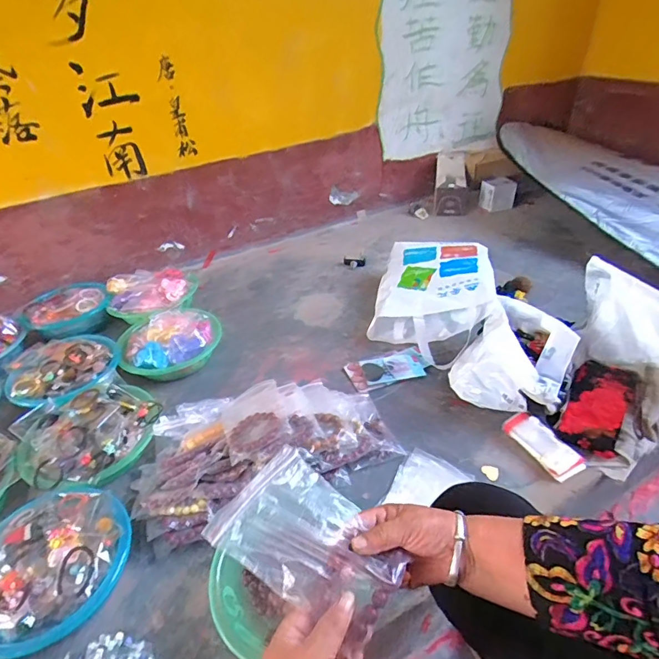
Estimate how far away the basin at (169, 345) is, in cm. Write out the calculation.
Edge pixels: (117, 341), (220, 341)
Physical size ≈ 24.6 cm
Apparent size = 220 - 117 = 103 px
Focal length ≈ 440 px
Distance from the camera = focal length · physical size / apparent size = 440 · 24.6 / 103 = 105.1 cm
